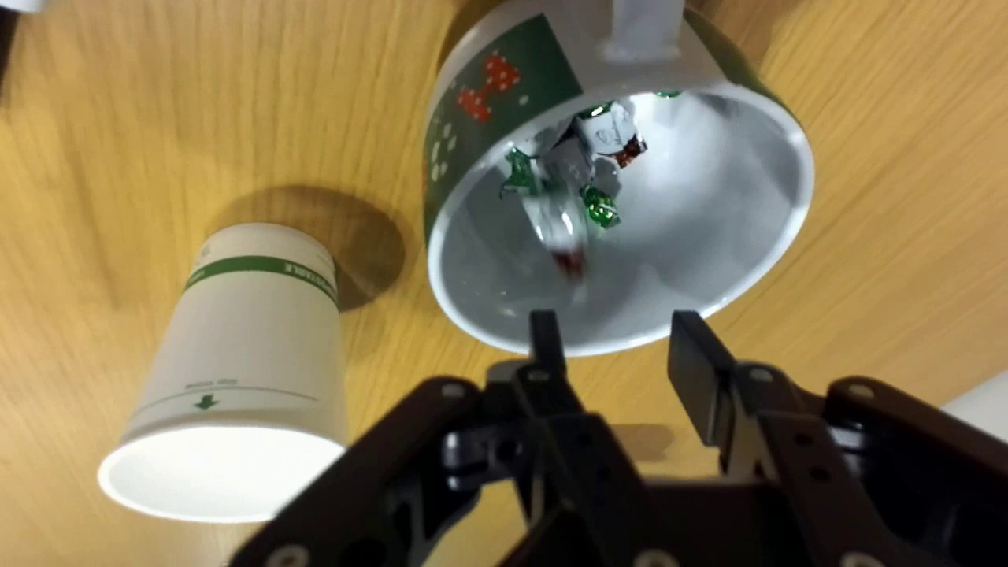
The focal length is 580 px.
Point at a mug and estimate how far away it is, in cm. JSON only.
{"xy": [554, 57], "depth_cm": 14.8}
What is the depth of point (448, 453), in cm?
11.3
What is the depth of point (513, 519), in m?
0.72
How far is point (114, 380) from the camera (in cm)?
34.0
